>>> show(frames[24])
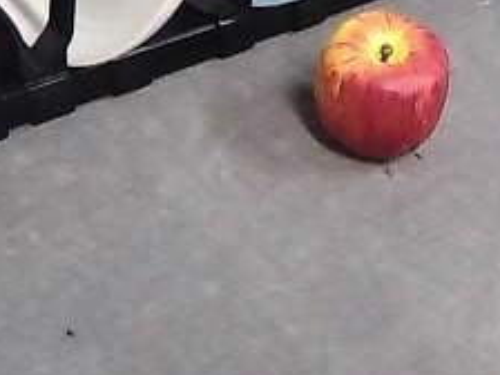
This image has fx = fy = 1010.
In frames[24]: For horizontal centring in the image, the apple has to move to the left.
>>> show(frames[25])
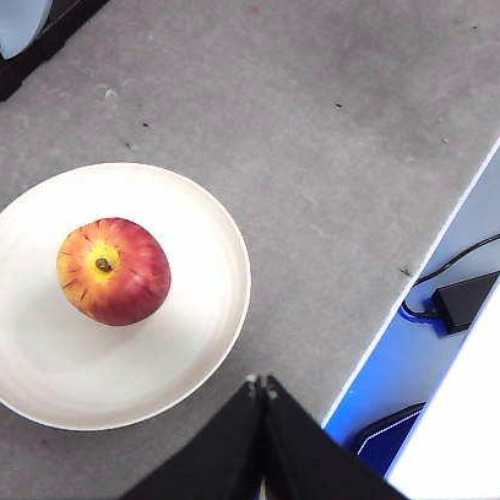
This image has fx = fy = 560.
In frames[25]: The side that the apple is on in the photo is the left.
